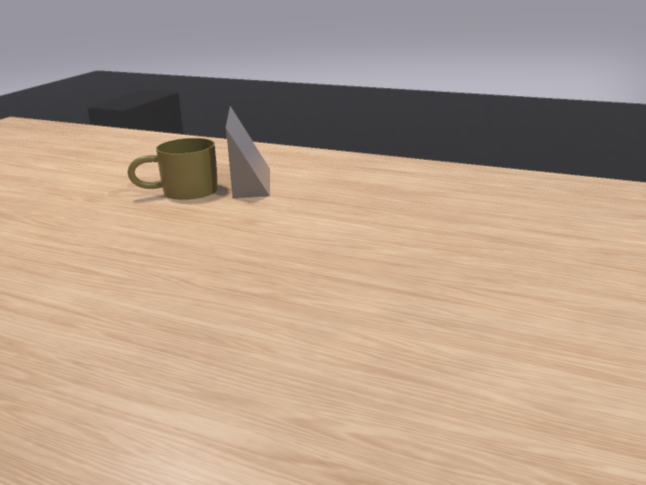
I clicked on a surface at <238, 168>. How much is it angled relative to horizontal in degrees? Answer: around 90 degrees
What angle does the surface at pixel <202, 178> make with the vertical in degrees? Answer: around 3 degrees
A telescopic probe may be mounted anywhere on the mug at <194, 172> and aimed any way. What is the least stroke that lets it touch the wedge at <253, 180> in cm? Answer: around 2.0 centimeters
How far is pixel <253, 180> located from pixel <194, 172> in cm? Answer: around 7.9 centimeters
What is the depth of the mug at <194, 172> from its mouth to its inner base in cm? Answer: around 5.8 centimeters
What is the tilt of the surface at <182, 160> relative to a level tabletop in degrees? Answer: around 90 degrees
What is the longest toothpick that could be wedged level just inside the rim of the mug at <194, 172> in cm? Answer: around 7.6 centimeters
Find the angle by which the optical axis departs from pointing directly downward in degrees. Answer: around 67 degrees
